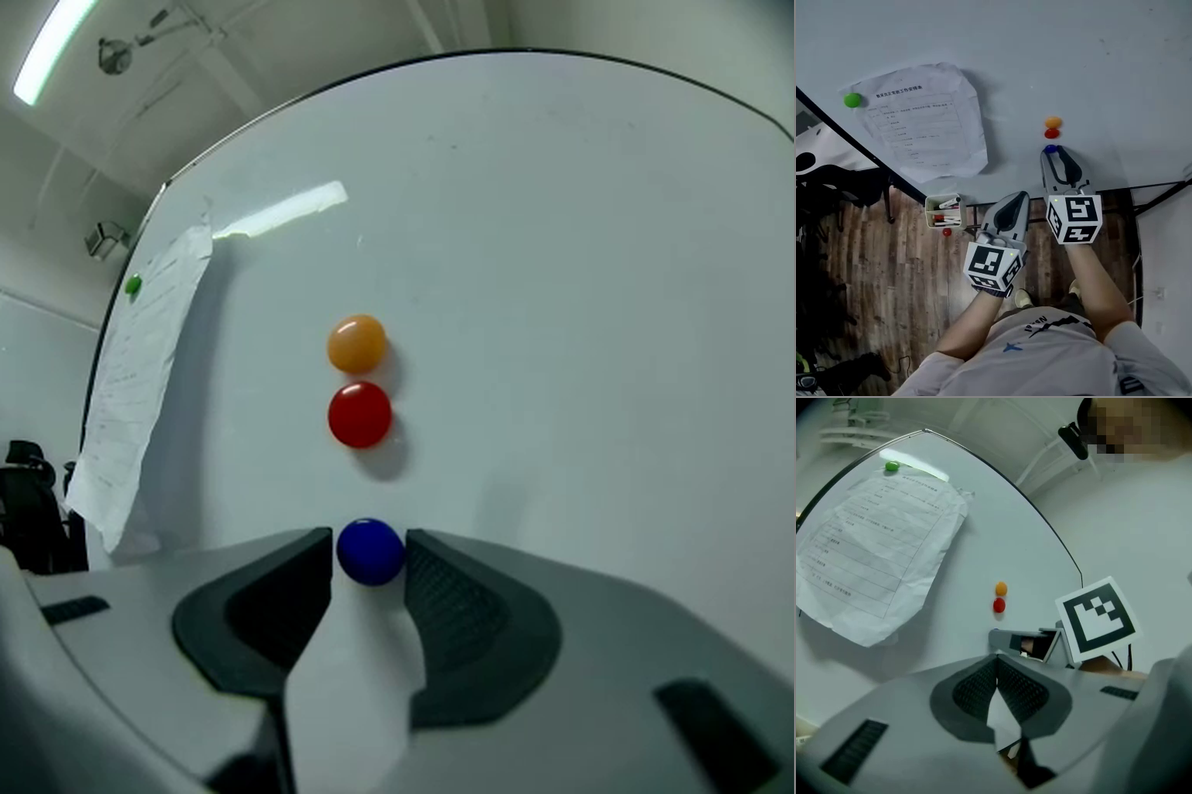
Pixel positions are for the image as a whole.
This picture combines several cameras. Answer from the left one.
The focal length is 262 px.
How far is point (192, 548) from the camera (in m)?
0.15
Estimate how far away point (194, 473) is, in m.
0.15
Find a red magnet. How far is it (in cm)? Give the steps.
Position in the image: (359, 415)
Endpoints: (360, 382), (360, 448)
Size in pixels = 448 - 382 = 66 px
Real size ≈ 2.9 cm
Depth = focal length * real size / size in pixels = 262 * 2.9 / 66 = 11.5 cm
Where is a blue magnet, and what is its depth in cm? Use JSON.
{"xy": [370, 551], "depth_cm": 10.8}
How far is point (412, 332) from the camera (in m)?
0.12
